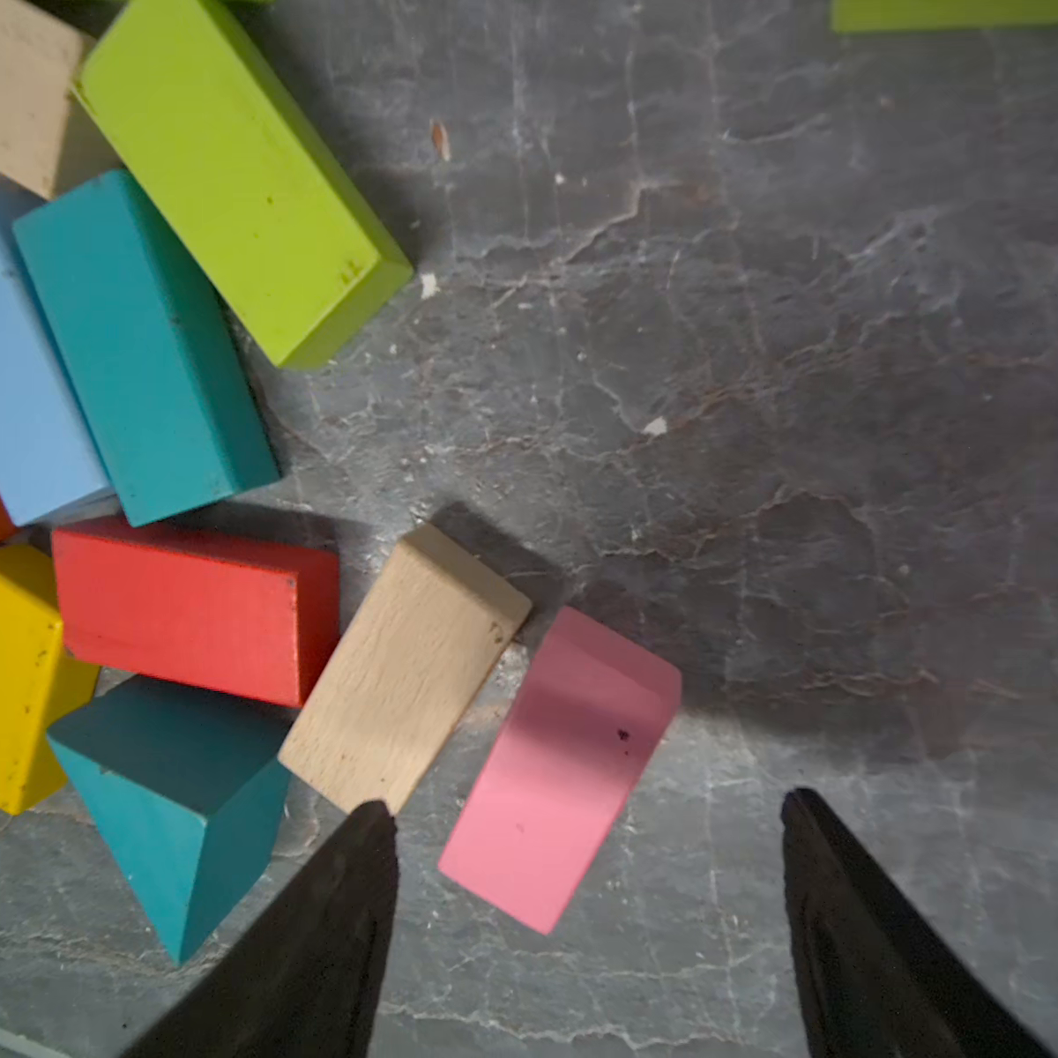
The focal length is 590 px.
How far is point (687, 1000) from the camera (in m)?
0.143
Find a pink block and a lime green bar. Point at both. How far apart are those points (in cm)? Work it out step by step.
Pink block: at (595, 707), depth ≈ 11.4 cm
Lime green bar: at (189, 104), depth ≈ 10.6 cm
Offset in the image plane ≈ 12.6 cm
Depth offset = 11.4 - 10.6 = 0.8 cm
Distance = sqrt(offset in the image plane^2 + depth offset^2) = sqrt(12.6^2 + 0.8^2) = 12.6 cm
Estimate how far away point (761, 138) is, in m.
0.104
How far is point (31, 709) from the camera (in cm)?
14.3
